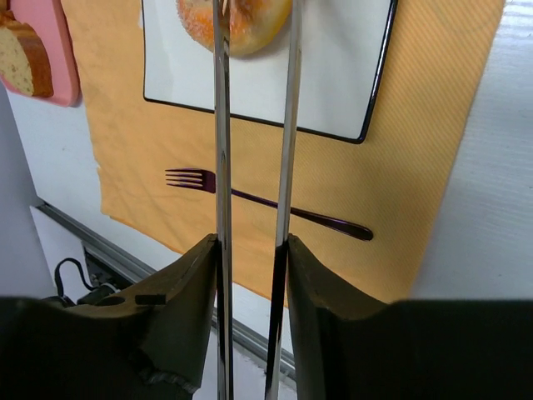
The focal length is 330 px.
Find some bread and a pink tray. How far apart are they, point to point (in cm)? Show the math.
Bread: at (25, 64), depth ~ 41.8 cm
Pink tray: at (43, 14), depth ~ 39.4 cm
Gap in the image plane ~ 6.5 cm
Depth gap = 41.8 - 39.4 = 2.4 cm
Straight-line distance = sqrt(gap in the image plane**2 + depth gap**2) = sqrt(6.5**2 + 2.4**2) = 6.9 cm
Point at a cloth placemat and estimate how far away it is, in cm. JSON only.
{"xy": [384, 183], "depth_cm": 22.9}
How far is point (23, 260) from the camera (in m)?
0.70
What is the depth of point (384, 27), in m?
0.18
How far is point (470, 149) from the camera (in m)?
0.19
